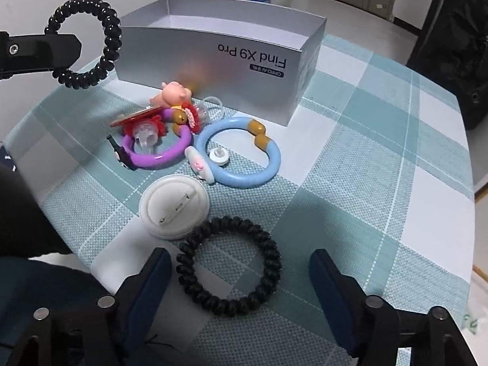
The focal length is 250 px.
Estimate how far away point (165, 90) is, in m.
0.171
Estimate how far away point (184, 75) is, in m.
0.177
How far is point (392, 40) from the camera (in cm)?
129.3
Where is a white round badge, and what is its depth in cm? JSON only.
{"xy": [173, 210], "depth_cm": 13.6}
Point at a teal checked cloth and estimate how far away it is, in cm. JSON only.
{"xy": [373, 150], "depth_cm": 16.6}
